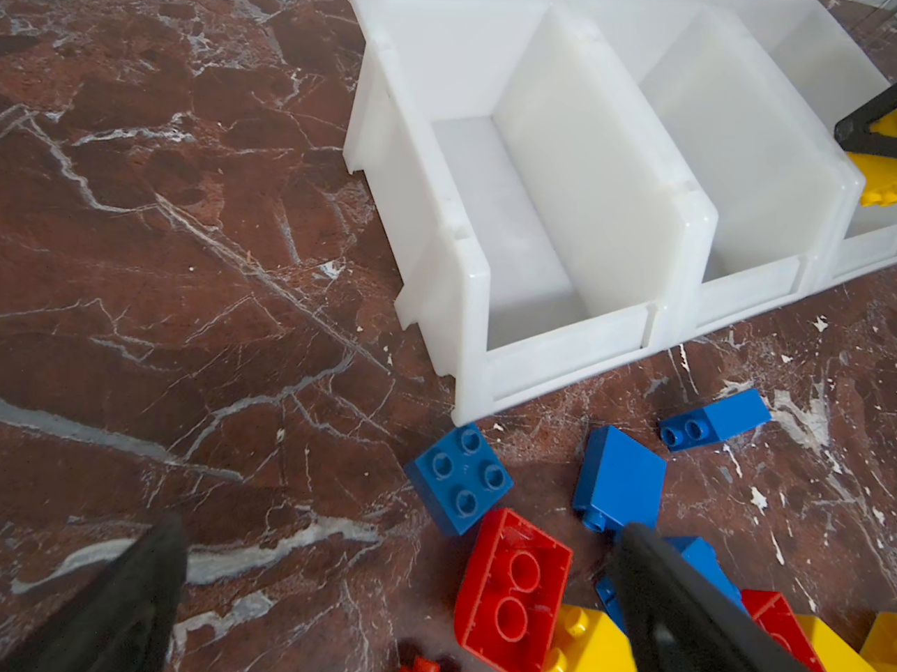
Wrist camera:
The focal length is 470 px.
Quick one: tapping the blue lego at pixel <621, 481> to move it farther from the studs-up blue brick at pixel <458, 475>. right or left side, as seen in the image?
left
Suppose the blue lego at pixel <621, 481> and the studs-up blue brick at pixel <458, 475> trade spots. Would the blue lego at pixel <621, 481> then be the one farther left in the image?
yes
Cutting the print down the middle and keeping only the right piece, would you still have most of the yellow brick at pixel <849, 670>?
yes
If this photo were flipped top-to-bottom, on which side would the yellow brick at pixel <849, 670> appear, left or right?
right
